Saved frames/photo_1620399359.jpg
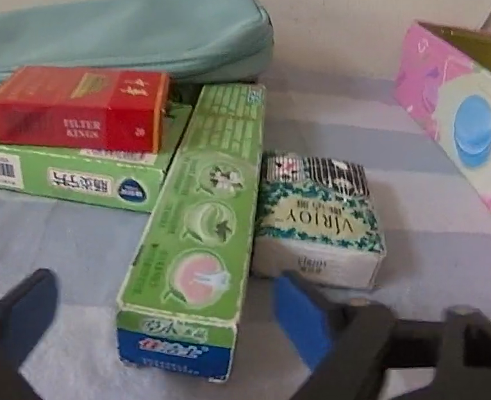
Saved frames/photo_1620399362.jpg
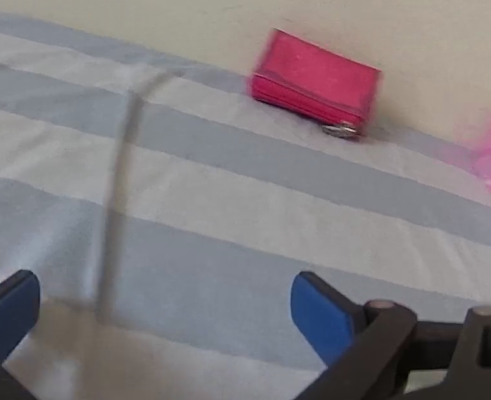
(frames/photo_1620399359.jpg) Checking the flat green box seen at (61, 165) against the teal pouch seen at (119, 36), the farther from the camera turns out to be the teal pouch.
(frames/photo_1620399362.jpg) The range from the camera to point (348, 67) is 39 cm.
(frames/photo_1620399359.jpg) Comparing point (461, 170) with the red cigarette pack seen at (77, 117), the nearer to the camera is the red cigarette pack seen at (77, 117).
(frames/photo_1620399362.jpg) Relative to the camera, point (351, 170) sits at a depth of 33 cm.
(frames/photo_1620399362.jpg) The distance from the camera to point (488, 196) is 38 cm.
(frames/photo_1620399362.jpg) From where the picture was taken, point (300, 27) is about 41 cm away.
